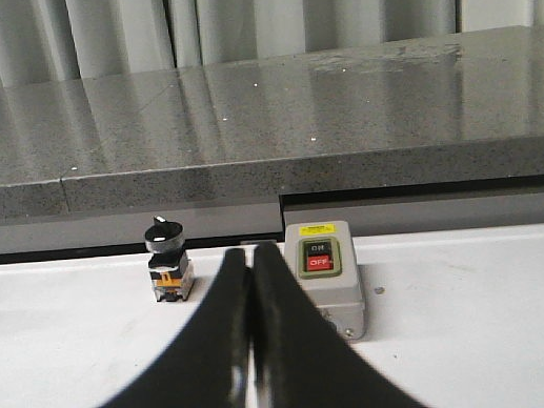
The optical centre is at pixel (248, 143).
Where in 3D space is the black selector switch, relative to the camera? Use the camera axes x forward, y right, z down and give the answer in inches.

[17.9, -2.8, 4.0]

